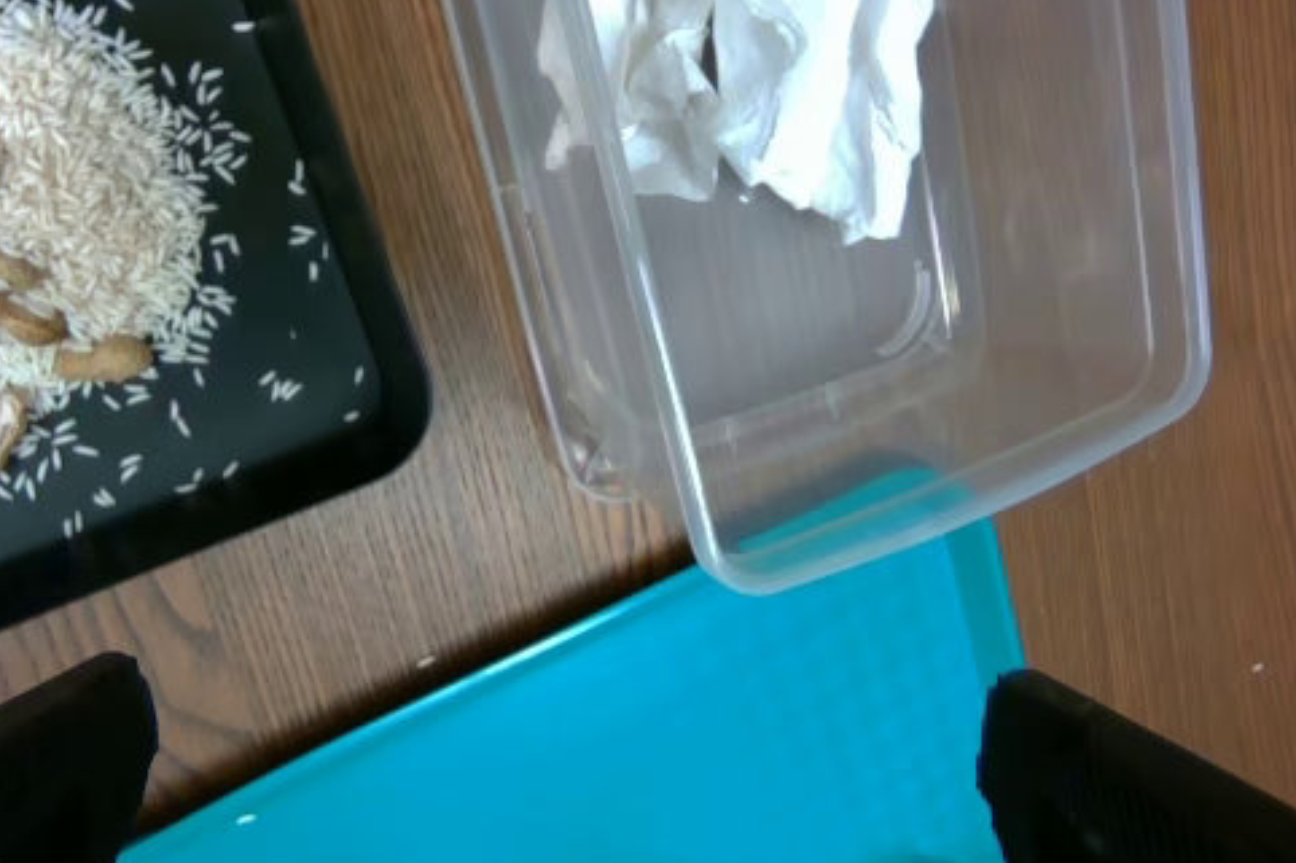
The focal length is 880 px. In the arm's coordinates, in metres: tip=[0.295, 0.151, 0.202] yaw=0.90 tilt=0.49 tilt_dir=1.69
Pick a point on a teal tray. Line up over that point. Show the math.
Teal tray: pixel (732, 732)
Where the gripper would land: (346, 423)
Gap right in the image ≈ 0.150 m
Gap up in the image ≈ -0.133 m
Image right, in the arm's axes = (cos(yaw), sin(yaw)) = (cos(0.90), sin(0.90)) = (0.622, 0.783)
Image up, in the arm's axes = (-sin(yaw), cos(yaw)) = (-0.783, 0.622)
Move = gap right * image right + gap up * image up = 0.150 * (0.622, 0.783) + (-0.133) * (-0.783, 0.622) = (0.197, 0.035) m
Target = tip + move = (0.295, 0.151) + (0.197, 0.035) = (0.492, 0.186) m
Length of the move = sqrt(0.197^2 + 0.035^2) = 0.200 m
Lined up to begin with (within 0.02 m)? 0.200 >= 0.02, so no
